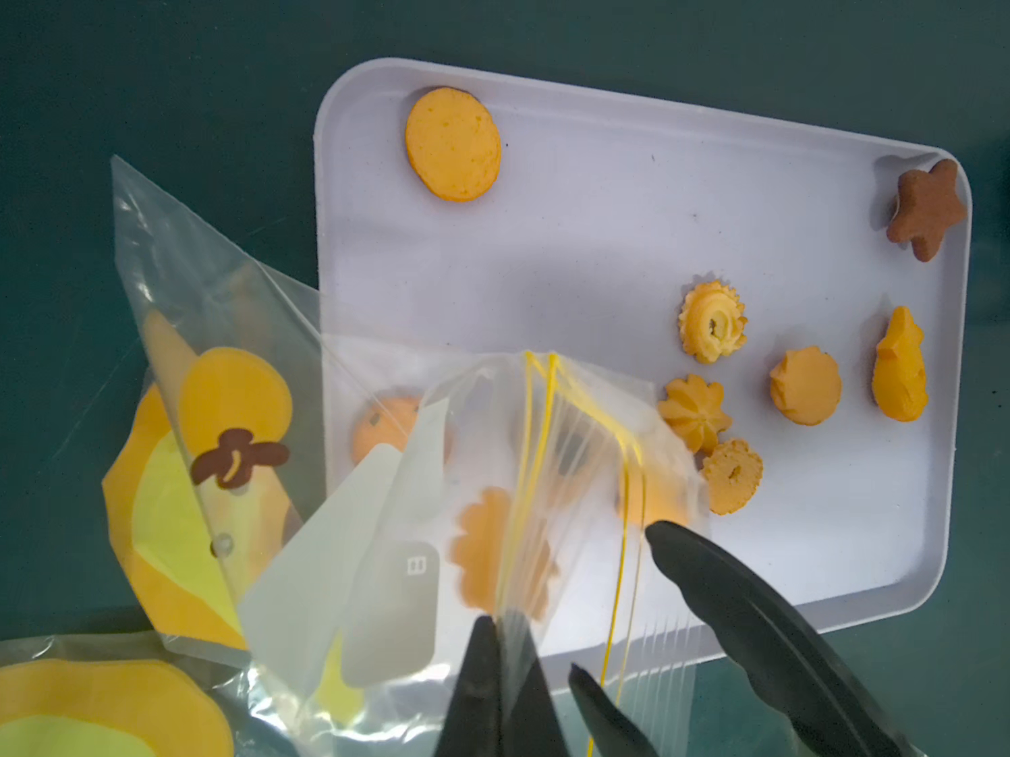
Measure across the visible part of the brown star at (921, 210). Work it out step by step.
Actual size ≈ 5.3 cm
Edge pixels: (896, 242), (958, 166)
Size in the image = √((958 - 896)² + (242 - 166)²) = 98 px
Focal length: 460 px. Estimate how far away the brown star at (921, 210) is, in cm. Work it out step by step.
Depth = focal length × actual size / size in the image = 460 × 5.3 / 98 = 24.9 cm
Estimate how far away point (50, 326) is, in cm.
16.5
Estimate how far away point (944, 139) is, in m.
0.283
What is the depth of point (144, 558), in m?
0.174
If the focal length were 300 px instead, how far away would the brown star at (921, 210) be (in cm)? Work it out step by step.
Depth = focal length × actual size / size in the image = 300 × 5.3 / 98 = 16.2 cm
